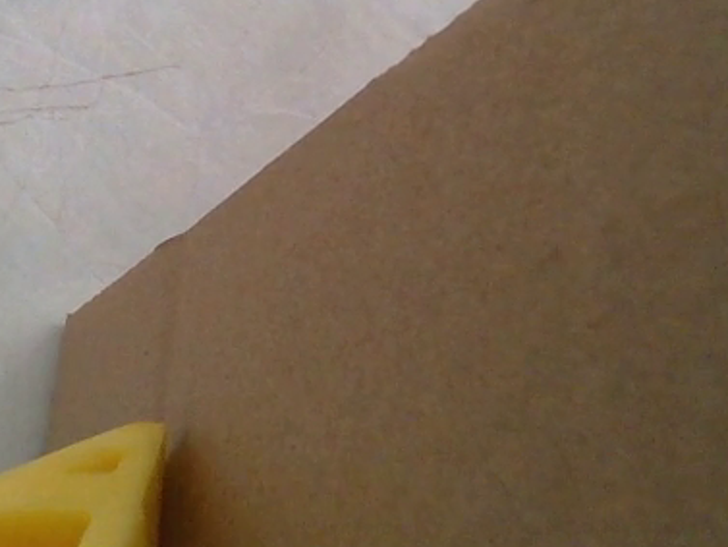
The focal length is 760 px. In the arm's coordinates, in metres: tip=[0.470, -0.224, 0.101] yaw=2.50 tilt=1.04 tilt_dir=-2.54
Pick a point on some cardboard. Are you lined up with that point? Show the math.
Cardboard: at (530, 356)
Where the gripper would land, going straight down: (88, 513)
Error right in the image ≈ -0.008 m, after correcting for the viewing angle (in raw pixels, the point is right of the landing spot)
Error up in the image ≈ 0.000 m
Image right, in the arm's axes = (cos(yaw), sin(yaw)) = (cos(2.50), sin(2.50)) = (-0.801, 0.598)
Image up, in the arm's axes = (-sin(yaw), cos(yaw)) = (-0.598, -0.801)
Move = error right × image right + error up × image up = -0.008 × (-0.801, 0.598) + 0.000 × (-0.598, -0.801) = (0.006, -0.005) m
Goal = tip + move = (0.470, -0.224) + (0.006, -0.005) = (0.476, -0.229) m
Length of the move = √(0.006² + (-0.005)²) = 0.008 m
Lined up (within 0.02 m)? 0.008 < 0.02, so yes
